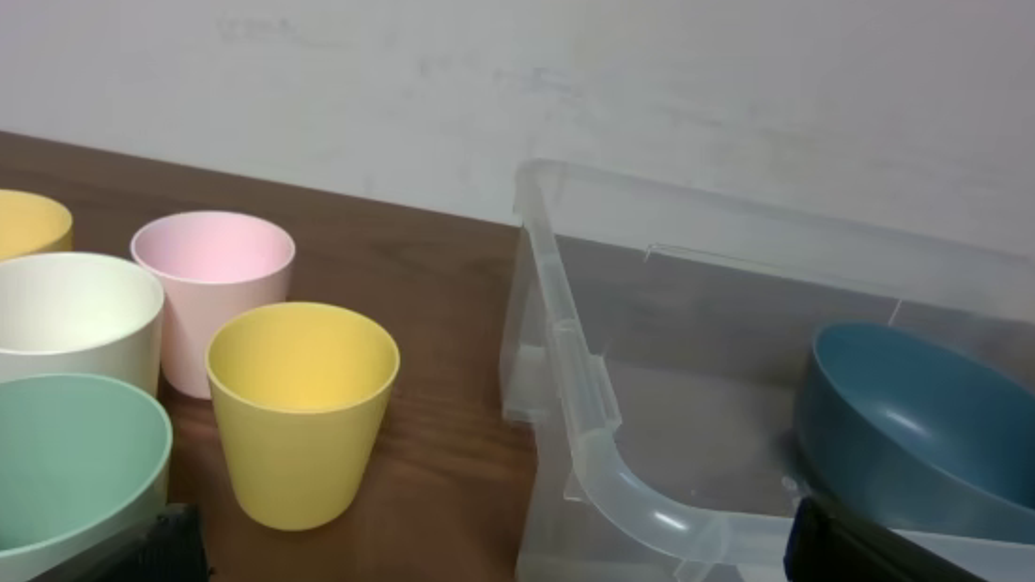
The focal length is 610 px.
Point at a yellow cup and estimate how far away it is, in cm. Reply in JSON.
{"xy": [303, 361], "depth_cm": 29.3}
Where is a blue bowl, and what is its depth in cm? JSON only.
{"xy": [934, 444], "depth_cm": 40.0}
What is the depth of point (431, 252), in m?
0.537
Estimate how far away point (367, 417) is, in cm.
24.9
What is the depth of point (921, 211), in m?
0.613
